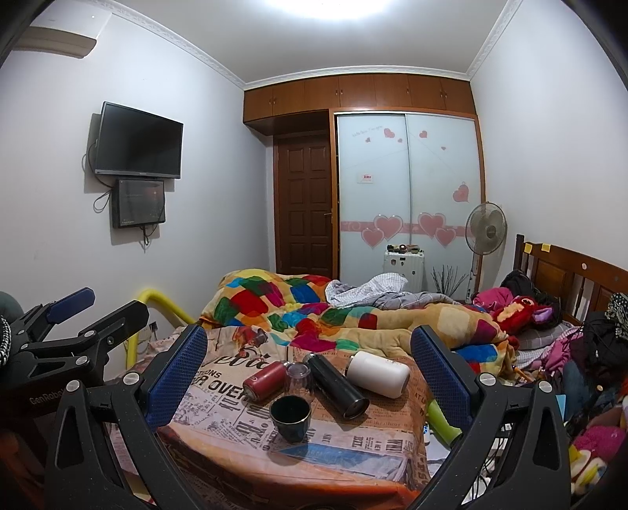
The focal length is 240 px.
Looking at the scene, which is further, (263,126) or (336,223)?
(263,126)

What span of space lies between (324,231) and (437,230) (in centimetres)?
140.1

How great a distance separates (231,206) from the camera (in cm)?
238.5

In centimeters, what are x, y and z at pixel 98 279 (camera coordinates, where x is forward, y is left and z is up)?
(99.3, 117.4, -11.1)

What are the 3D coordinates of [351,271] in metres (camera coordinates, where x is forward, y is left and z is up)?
(2.433, -0.451, -0.119)

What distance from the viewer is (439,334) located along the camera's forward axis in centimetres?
73.6

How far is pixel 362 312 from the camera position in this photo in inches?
40.26

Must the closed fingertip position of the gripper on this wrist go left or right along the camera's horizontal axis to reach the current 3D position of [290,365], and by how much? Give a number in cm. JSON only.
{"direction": "left", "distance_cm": 3.7}

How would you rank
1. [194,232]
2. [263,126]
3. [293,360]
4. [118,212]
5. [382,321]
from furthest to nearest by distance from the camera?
1. [263,126]
2. [194,232]
3. [118,212]
4. [382,321]
5. [293,360]

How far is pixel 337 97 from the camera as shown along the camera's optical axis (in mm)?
2072

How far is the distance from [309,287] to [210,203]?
130.2 cm

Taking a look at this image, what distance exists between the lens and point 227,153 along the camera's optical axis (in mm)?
2216

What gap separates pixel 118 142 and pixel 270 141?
2.322 metres

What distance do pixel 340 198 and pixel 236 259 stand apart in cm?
125.5

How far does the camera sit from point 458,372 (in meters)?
0.077

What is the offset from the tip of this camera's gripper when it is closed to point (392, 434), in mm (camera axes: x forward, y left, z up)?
(232, -167, -306)

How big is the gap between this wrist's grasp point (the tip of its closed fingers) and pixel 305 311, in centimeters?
103.6

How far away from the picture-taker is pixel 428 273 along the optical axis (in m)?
2.171

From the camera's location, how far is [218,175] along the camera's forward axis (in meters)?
2.104

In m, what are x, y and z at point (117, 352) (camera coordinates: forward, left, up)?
(1.070, 1.154, -0.567)

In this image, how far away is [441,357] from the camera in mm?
89

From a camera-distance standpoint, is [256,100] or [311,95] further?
[256,100]

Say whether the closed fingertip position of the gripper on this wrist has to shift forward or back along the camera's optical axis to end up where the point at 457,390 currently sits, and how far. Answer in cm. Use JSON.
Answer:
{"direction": "back", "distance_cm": 5.8}

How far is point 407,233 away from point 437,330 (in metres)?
1.620

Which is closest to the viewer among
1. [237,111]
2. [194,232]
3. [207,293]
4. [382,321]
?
[382,321]

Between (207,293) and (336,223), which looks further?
(336,223)

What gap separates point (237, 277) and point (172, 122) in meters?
1.231
